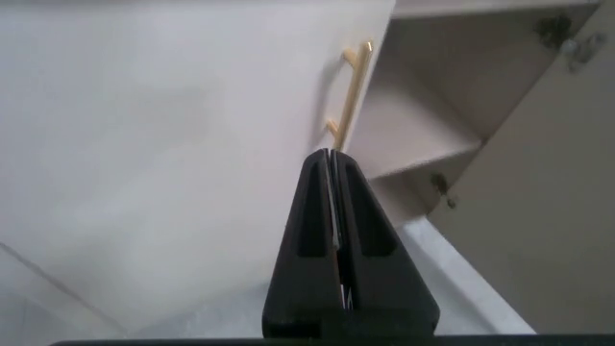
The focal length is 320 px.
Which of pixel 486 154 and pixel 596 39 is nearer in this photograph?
pixel 596 39

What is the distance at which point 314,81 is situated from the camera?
335 millimetres

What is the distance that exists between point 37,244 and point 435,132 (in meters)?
0.69

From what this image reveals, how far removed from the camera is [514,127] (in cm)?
62.1

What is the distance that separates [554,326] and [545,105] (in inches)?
19.53

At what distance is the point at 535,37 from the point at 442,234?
1.674ft

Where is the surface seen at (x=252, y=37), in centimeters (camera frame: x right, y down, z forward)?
(-4.7, -12.0, 26.7)

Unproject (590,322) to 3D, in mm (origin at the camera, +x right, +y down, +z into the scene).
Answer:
(571, 293, 622)

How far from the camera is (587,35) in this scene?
0.49m

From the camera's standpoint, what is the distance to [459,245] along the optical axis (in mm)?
829

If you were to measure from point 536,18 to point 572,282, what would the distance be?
51.4 cm

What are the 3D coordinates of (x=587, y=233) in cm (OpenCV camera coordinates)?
(51.7, 10.3, 56.9)

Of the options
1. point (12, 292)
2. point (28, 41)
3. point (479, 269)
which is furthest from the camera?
point (479, 269)

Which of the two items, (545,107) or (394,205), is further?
(394,205)

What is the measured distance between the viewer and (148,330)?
66.9cm

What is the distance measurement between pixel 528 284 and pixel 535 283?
0.02 meters

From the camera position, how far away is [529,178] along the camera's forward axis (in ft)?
2.05

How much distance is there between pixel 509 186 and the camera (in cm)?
64.7

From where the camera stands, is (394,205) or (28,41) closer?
(28,41)

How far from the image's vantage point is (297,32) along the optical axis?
282 millimetres

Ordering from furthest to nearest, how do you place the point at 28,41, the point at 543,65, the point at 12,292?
the point at 543,65 > the point at 12,292 > the point at 28,41

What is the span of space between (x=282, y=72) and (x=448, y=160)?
576 mm

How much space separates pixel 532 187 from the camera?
24.63 inches
